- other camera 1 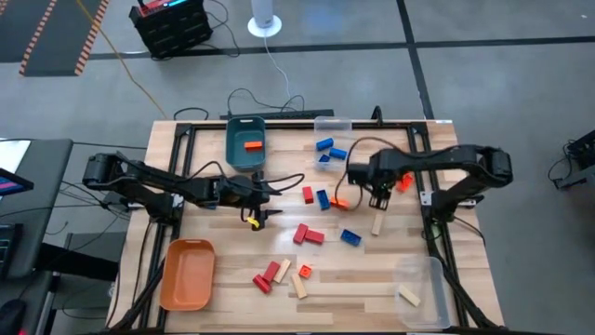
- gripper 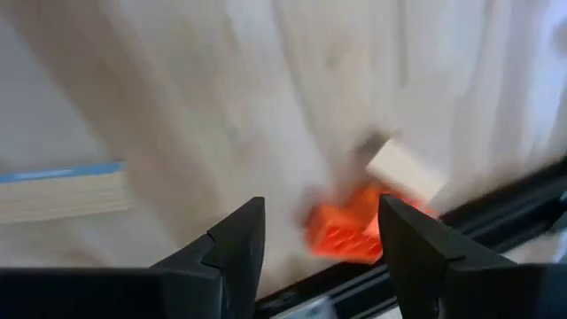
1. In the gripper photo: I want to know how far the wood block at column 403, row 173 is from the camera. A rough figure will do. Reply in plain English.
The camera is 21 centimeters from the wood block at column 403, row 173.
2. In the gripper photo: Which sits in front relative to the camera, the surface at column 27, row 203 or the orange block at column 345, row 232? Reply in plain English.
It looks like the surface at column 27, row 203 is nearer.
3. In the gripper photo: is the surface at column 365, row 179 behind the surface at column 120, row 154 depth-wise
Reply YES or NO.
YES
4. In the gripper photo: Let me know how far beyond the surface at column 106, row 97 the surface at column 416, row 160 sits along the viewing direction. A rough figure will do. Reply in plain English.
Looks like 7 centimeters.
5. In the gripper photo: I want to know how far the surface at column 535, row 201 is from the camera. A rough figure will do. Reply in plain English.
It's roughly 27 centimeters from the lens.
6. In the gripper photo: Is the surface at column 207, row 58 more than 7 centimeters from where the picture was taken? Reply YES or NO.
YES
